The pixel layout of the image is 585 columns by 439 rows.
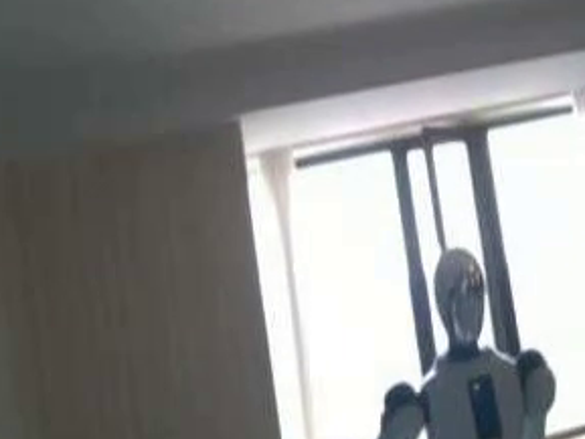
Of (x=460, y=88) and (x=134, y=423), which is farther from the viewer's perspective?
(x=460, y=88)

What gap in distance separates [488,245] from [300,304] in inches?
55.36

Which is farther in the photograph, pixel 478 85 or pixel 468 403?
pixel 478 85

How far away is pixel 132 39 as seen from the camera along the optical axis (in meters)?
3.25

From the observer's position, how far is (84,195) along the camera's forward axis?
139.76 inches

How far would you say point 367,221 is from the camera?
473.0 centimetres

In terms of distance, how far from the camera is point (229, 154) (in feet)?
12.02

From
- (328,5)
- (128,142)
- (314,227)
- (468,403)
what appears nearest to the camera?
(468,403)

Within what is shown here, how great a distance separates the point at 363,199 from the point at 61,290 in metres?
2.14

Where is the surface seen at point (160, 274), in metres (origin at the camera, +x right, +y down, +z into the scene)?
(-0.666, 0.220, 3.533)

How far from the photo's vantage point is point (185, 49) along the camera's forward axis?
341.3 cm

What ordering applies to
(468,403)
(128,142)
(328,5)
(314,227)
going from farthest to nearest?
(314,227), (128,142), (328,5), (468,403)

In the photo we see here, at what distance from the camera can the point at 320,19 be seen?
335.4cm

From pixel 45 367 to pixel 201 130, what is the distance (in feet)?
3.92

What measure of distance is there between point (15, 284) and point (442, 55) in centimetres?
231.0

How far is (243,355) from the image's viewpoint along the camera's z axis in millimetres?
3483

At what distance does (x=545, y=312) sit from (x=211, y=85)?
8.953 feet

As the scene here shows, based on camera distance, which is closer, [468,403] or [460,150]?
[468,403]

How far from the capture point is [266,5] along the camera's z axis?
3159mm

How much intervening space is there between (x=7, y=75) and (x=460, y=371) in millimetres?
2498

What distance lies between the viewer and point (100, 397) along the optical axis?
3396mm

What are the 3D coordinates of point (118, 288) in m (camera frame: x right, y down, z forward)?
(-0.872, 0.272, 3.499)

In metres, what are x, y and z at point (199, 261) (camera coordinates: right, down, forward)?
(-0.474, 0.174, 3.561)
